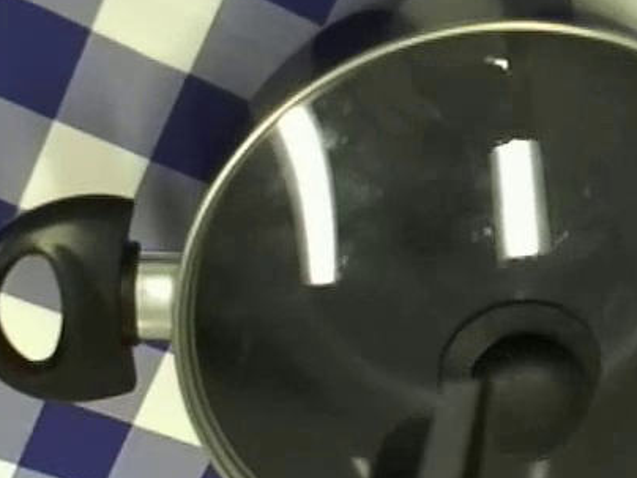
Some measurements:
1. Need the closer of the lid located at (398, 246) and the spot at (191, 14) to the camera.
Looking at the lid located at (398, 246) and the spot at (191, 14), the camera sits closer to the lid located at (398, 246).
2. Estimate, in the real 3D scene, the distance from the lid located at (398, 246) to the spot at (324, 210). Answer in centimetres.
The lid located at (398, 246) and the spot at (324, 210) are 2.9 centimetres apart.
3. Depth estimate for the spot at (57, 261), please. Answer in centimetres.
Along the camera's viewing axis, the spot at (57, 261) is 43.3 centimetres out.
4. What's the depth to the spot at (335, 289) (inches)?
The distance between the lens and the spot at (335, 289) is 16.9 inches.
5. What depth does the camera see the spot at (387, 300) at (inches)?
From where the picture was taken, the spot at (387, 300) is about 16.8 inches away.
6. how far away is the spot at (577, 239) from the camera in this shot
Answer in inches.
The range from the camera to the spot at (577, 239) is 16.4 inches.
